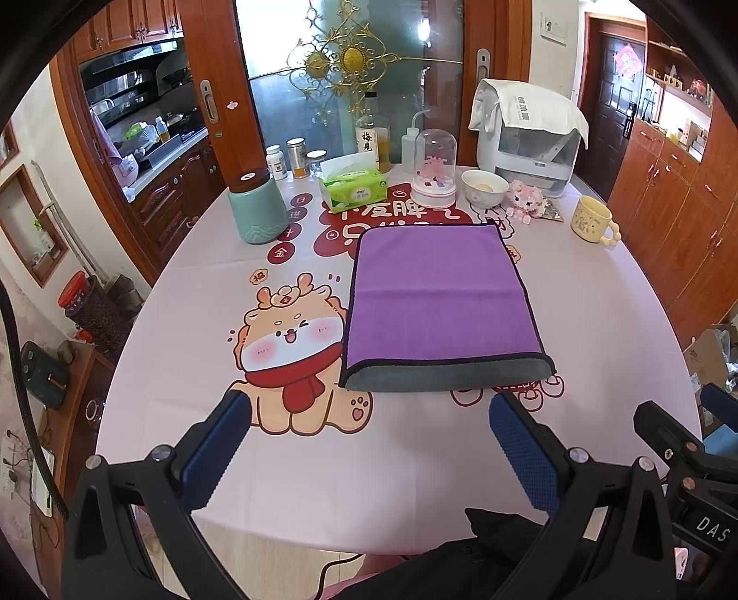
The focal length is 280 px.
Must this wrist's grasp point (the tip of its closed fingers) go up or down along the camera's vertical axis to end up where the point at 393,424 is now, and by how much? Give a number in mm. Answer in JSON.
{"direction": "down", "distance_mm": 101}

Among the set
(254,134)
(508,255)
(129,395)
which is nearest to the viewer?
(129,395)

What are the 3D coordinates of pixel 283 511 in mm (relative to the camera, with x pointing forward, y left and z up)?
(262, 97, -233)

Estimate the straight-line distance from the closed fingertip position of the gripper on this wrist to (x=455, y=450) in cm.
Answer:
23.6

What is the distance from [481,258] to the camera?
1.587 ft

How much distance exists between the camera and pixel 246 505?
26.4cm

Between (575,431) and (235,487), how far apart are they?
1.487 ft

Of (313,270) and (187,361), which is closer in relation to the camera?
(187,361)

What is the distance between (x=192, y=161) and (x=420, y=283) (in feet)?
5.992

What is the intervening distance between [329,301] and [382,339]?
11.2cm

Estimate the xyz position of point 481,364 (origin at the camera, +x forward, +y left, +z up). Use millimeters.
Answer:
(344, -149, -67)

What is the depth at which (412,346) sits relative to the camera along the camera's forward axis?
0.385 metres

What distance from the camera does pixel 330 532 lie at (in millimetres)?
247

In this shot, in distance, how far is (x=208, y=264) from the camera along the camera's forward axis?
53.6 cm

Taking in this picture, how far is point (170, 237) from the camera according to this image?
1339 mm

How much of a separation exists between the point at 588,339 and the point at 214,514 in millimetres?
612

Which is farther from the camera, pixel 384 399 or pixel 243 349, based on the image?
pixel 243 349

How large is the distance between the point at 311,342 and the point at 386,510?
25.0 centimetres

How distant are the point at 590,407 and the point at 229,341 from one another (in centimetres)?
56.3

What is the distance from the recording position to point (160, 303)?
48.0 cm

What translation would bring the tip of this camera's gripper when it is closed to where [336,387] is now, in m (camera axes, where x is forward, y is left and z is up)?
(0.229, 0.039, -0.063)

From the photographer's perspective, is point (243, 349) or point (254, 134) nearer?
point (243, 349)

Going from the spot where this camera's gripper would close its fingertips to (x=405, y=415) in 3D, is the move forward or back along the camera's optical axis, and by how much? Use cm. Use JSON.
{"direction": "forward", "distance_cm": 20.0}

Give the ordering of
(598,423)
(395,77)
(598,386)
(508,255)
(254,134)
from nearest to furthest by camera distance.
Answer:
(598,423), (598,386), (508,255), (395,77), (254,134)

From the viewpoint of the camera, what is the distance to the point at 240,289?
0.480 m

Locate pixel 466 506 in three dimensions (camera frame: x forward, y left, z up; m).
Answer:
(0.254, -0.113, -0.221)

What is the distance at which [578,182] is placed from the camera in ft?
7.501
